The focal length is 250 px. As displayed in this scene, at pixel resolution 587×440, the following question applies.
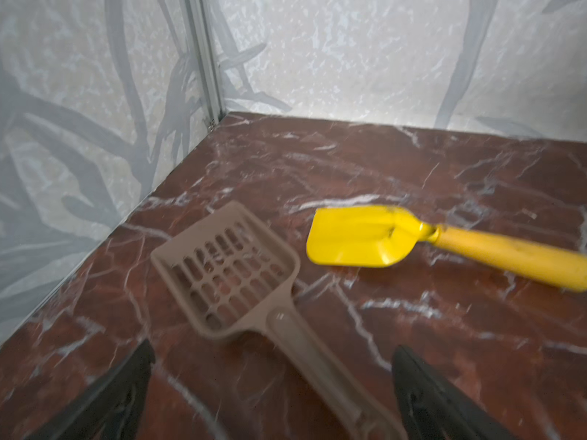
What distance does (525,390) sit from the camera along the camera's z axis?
6.34 inches

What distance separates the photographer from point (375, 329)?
182 millimetres

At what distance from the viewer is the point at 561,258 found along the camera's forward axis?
7.66 inches

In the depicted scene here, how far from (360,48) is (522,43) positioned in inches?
7.60

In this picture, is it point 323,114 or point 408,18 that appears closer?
point 408,18

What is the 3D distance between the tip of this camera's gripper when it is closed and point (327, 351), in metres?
0.07

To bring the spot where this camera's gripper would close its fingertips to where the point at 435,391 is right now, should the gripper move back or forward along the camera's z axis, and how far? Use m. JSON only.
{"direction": "back", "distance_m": 0.020}

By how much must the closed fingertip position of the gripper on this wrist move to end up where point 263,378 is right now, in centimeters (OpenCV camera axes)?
(-1.0, 4.4, 6.4)

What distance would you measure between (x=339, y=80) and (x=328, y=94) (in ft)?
0.08

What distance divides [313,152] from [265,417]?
282 millimetres

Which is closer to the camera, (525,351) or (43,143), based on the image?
(525,351)

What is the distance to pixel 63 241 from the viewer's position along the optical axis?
251mm

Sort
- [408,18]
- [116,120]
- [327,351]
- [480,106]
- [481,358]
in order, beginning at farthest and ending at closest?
1. [480,106]
2. [408,18]
3. [116,120]
4. [481,358]
5. [327,351]

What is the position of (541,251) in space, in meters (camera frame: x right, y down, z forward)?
(0.178, 0.021, 0.197)

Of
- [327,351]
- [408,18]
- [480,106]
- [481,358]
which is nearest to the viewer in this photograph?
[327,351]

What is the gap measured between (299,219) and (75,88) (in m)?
0.27

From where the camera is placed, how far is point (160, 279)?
20.4 centimetres

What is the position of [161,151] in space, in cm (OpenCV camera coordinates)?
(-21.0, -10.1, 37.2)

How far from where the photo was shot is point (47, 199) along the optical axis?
9.05 inches

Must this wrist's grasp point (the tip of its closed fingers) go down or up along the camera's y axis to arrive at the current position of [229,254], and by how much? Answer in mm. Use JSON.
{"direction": "up", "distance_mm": 21}

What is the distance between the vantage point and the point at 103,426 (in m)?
0.07

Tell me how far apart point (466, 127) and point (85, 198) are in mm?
540

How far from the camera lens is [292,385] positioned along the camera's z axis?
0.510 feet

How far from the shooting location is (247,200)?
27.5cm

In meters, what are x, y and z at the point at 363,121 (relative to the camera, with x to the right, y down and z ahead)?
(0.118, -0.159, 0.436)

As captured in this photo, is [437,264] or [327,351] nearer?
[327,351]

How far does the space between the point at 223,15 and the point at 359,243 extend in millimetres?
400
